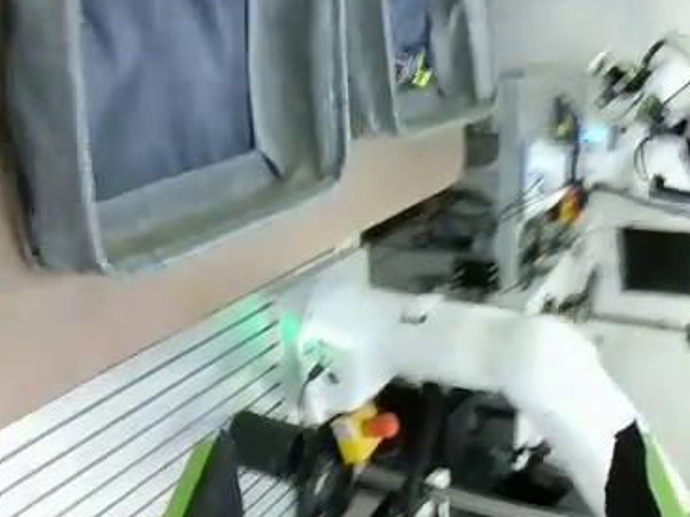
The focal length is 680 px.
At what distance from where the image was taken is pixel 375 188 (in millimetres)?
811

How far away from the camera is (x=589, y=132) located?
214.2cm

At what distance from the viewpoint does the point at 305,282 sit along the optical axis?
960mm

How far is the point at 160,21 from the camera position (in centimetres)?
47.2

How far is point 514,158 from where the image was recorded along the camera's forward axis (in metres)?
1.89

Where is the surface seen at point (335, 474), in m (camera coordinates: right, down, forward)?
(-0.016, 0.329, 1.007)

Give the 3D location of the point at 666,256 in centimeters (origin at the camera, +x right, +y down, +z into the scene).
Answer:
(131.3, -1.2, 258.6)

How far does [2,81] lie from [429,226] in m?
1.88

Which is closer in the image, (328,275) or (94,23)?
(94,23)

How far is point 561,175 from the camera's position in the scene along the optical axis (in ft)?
6.42

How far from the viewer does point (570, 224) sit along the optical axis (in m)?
2.27

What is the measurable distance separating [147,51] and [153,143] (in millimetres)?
68

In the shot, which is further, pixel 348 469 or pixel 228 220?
pixel 348 469

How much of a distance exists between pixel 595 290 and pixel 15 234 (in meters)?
2.74

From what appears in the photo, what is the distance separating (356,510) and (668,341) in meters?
2.70

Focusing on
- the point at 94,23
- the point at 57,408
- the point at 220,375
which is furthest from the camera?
the point at 220,375

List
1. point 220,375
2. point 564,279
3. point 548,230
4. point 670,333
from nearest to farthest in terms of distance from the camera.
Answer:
1. point 220,375
2. point 548,230
3. point 564,279
4. point 670,333

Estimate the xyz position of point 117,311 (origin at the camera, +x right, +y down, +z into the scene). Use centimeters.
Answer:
(-16.8, 3.8, 48.4)

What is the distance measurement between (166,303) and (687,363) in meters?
3.34

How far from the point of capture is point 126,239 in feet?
1.52

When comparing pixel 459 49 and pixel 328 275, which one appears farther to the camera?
pixel 328 275

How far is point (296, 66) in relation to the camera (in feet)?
1.90

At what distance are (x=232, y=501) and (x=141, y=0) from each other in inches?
16.23
